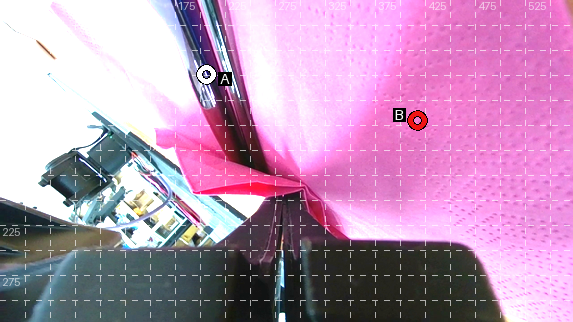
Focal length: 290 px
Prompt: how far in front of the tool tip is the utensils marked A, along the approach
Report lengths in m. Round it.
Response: 0.01m

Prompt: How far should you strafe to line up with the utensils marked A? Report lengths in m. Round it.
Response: 0.03m to the left

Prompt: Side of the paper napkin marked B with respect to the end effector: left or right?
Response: right

